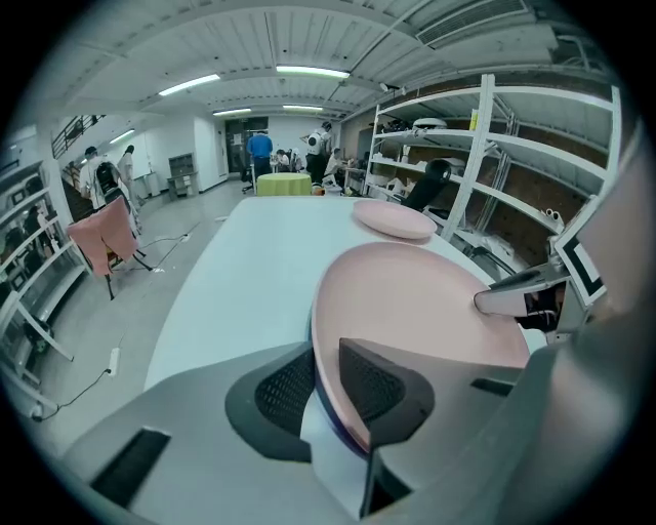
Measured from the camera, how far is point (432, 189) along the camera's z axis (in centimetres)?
113.0

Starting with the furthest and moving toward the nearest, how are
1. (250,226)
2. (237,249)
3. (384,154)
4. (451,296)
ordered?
(384,154), (250,226), (237,249), (451,296)

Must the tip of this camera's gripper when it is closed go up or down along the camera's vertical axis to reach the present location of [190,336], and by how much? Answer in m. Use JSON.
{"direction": "down", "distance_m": 0.036}

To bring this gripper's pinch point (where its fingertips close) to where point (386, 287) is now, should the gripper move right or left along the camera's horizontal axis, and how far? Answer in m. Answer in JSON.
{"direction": "right", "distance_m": 0.068}

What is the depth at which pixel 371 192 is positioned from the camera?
12.323 feet

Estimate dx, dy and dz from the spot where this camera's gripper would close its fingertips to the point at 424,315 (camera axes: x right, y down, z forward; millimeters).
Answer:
(123, 18, 73)

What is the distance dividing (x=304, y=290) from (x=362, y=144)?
4.330 metres

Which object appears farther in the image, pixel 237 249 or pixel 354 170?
pixel 354 170

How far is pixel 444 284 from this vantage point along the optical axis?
192 mm

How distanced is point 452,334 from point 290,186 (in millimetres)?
1688

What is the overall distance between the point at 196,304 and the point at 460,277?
36.4 cm

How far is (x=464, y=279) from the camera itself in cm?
16.9

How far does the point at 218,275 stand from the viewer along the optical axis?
0.728 ft

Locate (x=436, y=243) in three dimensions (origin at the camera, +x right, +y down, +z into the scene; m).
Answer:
(0.299, -0.051, 0.375)

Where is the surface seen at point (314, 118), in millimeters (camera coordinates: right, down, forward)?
(-490, -5425, 4606)

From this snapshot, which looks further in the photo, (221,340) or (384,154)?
(384,154)

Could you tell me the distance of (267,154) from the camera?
294.6 centimetres

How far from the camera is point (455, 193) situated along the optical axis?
1.592 metres

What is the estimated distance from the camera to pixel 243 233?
13.14 inches

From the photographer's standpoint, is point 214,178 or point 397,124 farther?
point 214,178

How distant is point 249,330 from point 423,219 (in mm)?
536

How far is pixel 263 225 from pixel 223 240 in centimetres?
10.7

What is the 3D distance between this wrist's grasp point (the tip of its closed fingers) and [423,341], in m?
0.124

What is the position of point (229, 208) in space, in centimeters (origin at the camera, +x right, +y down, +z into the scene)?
(-203.5, -111.1, 282.2)

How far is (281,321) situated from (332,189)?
2.501m

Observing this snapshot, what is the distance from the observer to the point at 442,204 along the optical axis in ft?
6.044

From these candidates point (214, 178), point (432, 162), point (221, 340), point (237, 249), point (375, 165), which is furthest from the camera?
point (214, 178)
